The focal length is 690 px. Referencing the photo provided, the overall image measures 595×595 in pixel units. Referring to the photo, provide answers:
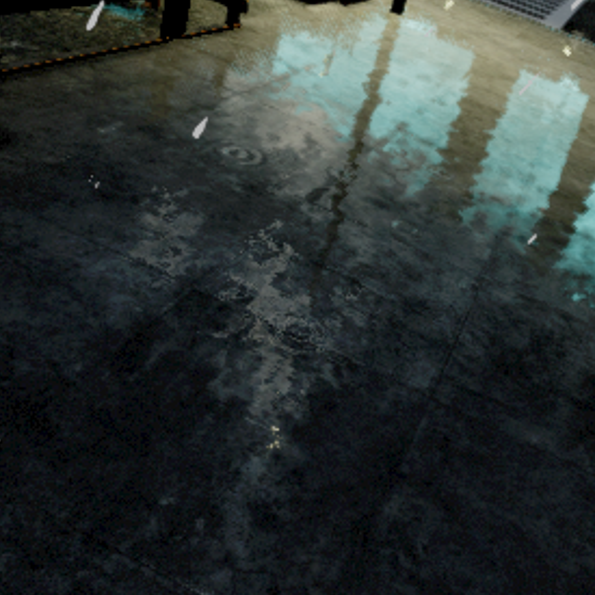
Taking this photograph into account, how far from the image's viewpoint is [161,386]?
3.02 metres

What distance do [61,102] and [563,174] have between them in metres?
4.23

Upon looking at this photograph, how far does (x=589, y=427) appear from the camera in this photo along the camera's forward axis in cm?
331

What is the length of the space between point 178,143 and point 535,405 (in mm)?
2890

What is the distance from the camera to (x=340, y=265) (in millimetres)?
4008

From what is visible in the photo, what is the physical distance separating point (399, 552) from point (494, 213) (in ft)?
10.1

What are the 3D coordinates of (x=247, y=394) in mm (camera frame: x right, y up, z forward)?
(-180, -375, 3066)

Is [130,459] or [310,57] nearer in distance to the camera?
[130,459]

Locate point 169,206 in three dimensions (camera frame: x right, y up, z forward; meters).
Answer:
(-0.71, 0.54, 4.13)

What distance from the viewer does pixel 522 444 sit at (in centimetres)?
313

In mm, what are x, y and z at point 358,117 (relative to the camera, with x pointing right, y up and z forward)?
(532, 1602, 6034)

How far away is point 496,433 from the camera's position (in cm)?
315

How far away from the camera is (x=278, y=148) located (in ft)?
16.8

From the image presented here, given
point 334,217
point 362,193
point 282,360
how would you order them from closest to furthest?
point 282,360, point 334,217, point 362,193

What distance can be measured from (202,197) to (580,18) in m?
18.2

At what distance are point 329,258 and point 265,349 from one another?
3.00ft

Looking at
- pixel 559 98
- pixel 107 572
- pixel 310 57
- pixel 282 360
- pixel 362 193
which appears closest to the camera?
pixel 107 572

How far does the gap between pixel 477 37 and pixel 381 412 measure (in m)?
9.04

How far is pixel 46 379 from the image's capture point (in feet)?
9.65

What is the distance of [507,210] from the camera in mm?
5127

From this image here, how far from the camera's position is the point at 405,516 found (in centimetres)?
272

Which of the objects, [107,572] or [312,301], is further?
[312,301]

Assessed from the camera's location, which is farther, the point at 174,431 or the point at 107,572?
the point at 174,431
